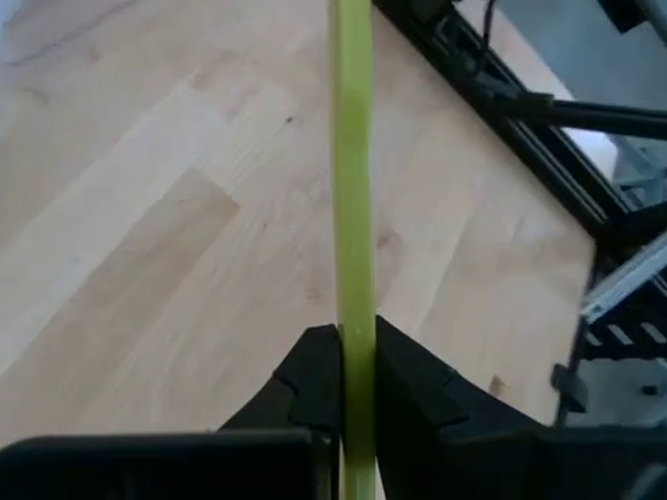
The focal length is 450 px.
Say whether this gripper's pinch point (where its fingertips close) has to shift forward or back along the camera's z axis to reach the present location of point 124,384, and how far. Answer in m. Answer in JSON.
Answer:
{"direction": "forward", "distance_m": 0.155}

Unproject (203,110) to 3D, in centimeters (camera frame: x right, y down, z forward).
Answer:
(-10.0, -10.7, 33.8)

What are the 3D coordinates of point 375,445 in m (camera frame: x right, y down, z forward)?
(0.008, 0.037, 0.085)

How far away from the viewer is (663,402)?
186.8 cm

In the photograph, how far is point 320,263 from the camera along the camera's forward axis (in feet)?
1.181

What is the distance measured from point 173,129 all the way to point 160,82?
0.038 metres

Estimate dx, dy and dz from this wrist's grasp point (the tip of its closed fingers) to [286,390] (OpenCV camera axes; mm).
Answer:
(-10, 2, -41)

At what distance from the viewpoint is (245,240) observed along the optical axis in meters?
0.330

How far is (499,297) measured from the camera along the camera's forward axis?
18.18 inches

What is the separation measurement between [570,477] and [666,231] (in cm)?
59.8

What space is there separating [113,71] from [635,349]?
75.4 cm

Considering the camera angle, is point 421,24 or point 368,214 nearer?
point 368,214

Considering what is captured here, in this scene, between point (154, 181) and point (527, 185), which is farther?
point (527, 185)

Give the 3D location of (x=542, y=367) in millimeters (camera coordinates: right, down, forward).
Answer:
(212, 120, 471)

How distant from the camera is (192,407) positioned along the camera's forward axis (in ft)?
0.925

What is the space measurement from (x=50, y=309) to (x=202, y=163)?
0.142 meters

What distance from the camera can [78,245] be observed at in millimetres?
269

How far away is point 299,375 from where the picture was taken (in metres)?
0.074

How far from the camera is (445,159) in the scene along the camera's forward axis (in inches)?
18.43

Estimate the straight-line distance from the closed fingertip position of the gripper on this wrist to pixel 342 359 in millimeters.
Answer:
25

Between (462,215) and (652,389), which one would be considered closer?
(462,215)

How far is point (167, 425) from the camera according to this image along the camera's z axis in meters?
0.272

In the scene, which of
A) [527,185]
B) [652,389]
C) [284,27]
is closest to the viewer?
[284,27]

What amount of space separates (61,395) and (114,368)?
3.1cm

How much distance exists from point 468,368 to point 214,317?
9.52 inches

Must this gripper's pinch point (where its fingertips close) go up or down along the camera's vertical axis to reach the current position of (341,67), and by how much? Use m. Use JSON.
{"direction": "up", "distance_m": 0.053}

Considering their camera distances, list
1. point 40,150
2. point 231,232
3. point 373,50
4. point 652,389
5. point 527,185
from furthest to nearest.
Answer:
point 652,389 → point 527,185 → point 373,50 → point 231,232 → point 40,150
